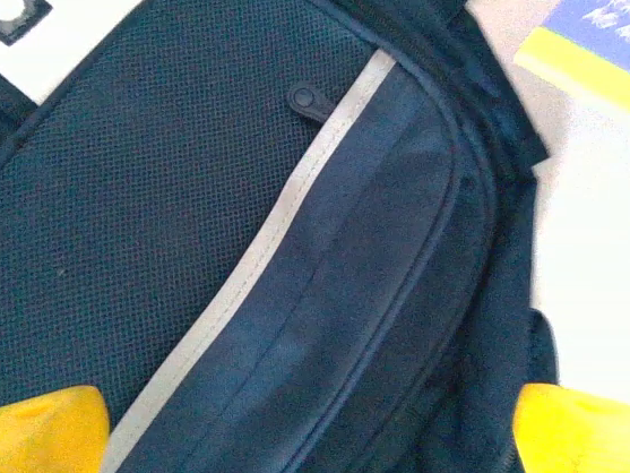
What's the z-distance of pixel [559, 306] from the camera?
25.2 cm.
Checking: how far is pixel [65, 452] from my camera right now?
7.8 cm.
Let me check the distance from pixel [182, 204] to pixel [370, 88].
8.8 cm.
Length of the straight line joining pixel [65, 452] and pixel [61, 166]?
11.9 cm.
